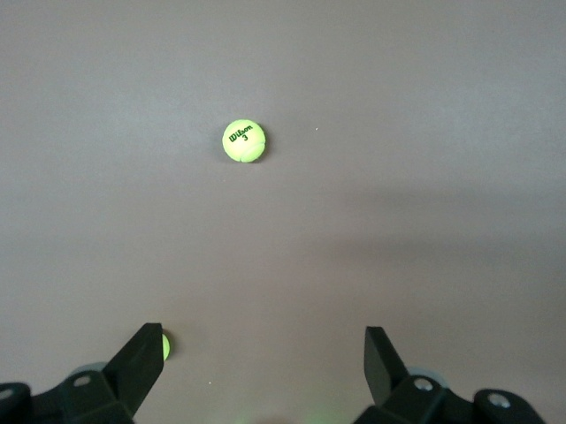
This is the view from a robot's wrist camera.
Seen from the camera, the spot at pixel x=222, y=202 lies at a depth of 61.6 centimeters.
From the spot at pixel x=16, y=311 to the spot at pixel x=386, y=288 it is 71.4 centimeters.
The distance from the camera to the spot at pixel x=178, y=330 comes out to 66.2 centimeters.
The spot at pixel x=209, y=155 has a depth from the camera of 60.2 centimeters.
